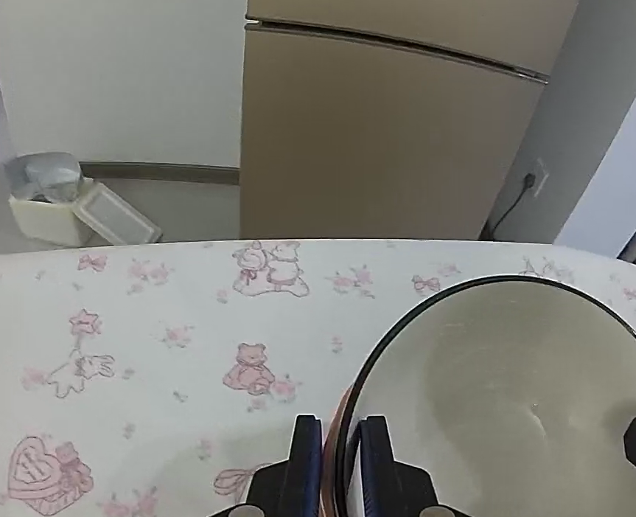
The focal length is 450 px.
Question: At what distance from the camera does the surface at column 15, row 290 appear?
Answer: 225 millimetres

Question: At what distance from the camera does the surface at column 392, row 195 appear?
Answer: 870 millimetres

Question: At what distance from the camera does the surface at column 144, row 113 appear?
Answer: 1290 millimetres

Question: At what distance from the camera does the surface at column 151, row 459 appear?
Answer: 173 millimetres

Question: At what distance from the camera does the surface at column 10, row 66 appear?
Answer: 1113 millimetres

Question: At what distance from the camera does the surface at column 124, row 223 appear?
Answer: 1194 millimetres

